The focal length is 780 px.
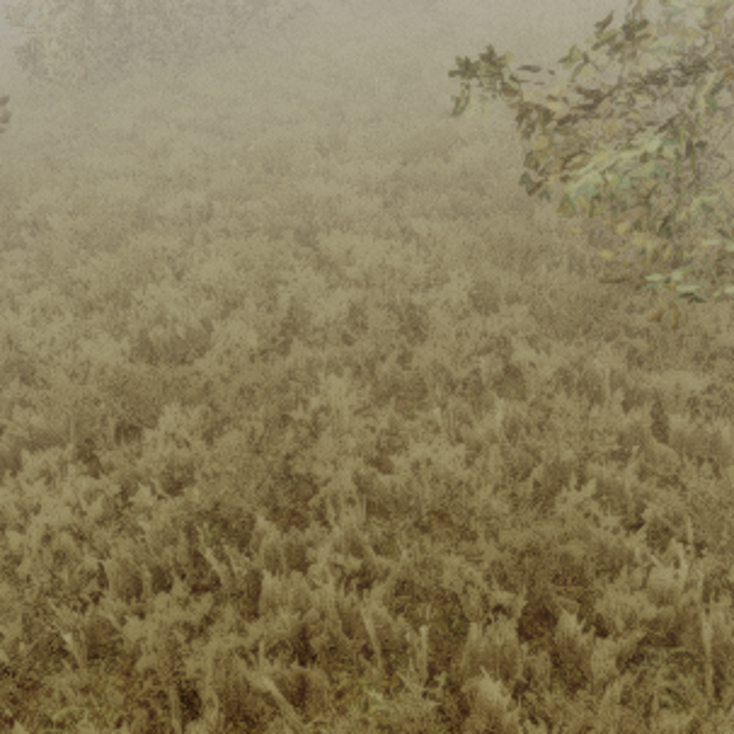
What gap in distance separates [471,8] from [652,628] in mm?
13835

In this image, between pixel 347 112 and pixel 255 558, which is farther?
pixel 347 112

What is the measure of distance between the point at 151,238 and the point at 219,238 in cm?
69

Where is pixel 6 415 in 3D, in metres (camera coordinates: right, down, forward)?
(-3.01, 0.38, 6.27)

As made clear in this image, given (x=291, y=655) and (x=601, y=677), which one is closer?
(x=601, y=677)

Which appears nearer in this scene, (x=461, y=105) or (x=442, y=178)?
(x=461, y=105)

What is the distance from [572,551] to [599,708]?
0.68 m

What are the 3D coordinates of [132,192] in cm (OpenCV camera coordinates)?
(-273, -203, 853)

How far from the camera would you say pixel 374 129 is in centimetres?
989

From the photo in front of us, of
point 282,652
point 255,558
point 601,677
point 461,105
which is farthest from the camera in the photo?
point 461,105

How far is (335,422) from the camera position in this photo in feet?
17.9

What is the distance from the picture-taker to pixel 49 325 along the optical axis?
20.8 feet

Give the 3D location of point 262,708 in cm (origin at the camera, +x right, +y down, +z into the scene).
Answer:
(-56, 169, 417)

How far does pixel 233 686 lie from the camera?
4.10 meters

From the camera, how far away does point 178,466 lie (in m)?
5.39

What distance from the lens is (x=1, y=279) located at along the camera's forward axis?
7586 mm

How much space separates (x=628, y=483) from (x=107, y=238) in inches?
230

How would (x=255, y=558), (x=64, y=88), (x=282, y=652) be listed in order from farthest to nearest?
(x=64, y=88)
(x=255, y=558)
(x=282, y=652)

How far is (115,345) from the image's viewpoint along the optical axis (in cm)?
598

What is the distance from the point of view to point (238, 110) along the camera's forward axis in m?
11.6

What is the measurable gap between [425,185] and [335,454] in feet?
13.8

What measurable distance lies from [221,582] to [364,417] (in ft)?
5.73

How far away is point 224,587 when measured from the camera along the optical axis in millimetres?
4776
